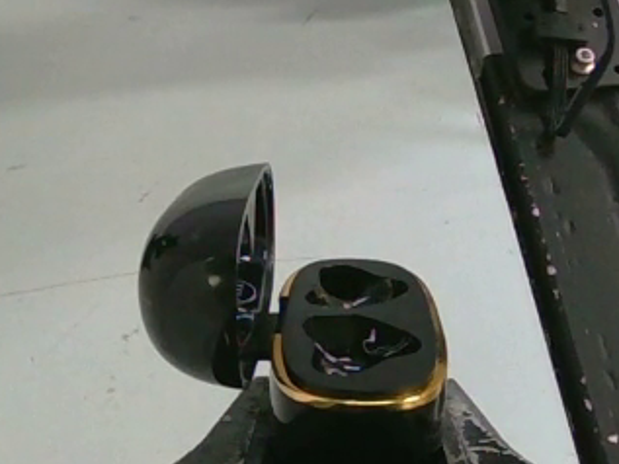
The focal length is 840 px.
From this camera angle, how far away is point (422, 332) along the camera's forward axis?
0.347 feet

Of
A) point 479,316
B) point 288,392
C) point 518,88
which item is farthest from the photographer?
point 518,88

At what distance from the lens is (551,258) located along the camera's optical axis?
0.392 metres

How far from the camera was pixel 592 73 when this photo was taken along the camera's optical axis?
1.336 feet

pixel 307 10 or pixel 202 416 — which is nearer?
pixel 202 416

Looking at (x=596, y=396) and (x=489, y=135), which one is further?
(x=489, y=135)

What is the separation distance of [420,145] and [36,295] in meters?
0.196

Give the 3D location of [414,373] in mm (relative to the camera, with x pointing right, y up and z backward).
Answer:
(13, -17, -101)

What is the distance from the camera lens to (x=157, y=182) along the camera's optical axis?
0.411 m

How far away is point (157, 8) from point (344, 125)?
0.406 ft

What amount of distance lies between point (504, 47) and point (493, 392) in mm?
192

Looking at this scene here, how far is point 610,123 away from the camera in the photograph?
16.93 inches

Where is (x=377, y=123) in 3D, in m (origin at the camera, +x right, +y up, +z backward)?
(0.036, 0.054, -0.431)

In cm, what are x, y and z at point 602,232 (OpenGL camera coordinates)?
(14.2, -0.1, -39.9)

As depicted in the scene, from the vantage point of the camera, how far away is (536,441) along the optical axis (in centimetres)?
35.0

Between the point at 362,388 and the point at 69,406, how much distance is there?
0.283 m

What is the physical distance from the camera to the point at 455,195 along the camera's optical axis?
41.1 cm

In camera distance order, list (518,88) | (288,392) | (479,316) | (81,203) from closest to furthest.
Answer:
(288,392), (479,316), (81,203), (518,88)

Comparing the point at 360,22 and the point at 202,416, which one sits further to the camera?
the point at 360,22

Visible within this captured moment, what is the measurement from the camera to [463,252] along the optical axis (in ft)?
1.297

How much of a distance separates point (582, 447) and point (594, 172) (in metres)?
0.141

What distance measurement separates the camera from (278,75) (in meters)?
0.445

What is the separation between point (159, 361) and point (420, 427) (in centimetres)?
27.8
